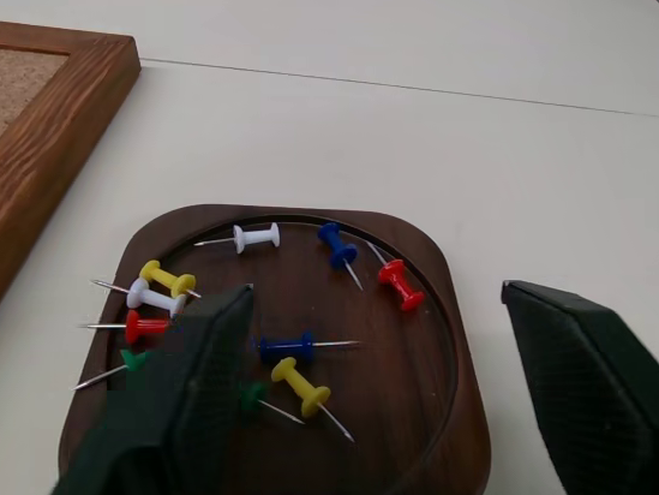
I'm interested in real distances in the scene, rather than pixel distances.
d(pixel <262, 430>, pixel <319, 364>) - 23 mm
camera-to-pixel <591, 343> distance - 71 mm
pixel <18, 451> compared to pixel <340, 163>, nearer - Pixel <18, 451>
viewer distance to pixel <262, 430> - 114 mm
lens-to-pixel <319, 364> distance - 128 mm
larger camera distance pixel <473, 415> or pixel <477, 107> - Pixel <477, 107>
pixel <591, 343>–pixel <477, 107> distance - 179 mm
